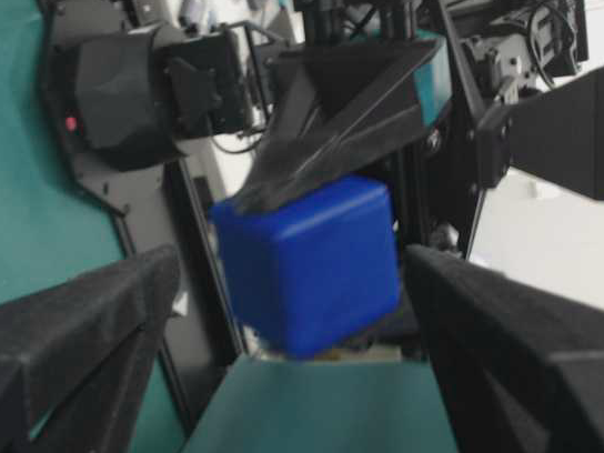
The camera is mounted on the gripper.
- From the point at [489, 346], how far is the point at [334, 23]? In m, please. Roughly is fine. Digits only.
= 0.18
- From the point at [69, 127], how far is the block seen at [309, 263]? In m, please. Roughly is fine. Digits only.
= 0.47
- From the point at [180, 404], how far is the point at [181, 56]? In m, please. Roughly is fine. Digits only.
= 0.37
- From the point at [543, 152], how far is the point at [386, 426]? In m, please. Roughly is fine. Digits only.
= 0.48
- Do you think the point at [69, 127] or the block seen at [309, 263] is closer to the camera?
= block seen at [309, 263]
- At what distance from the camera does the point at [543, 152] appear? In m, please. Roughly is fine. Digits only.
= 0.30
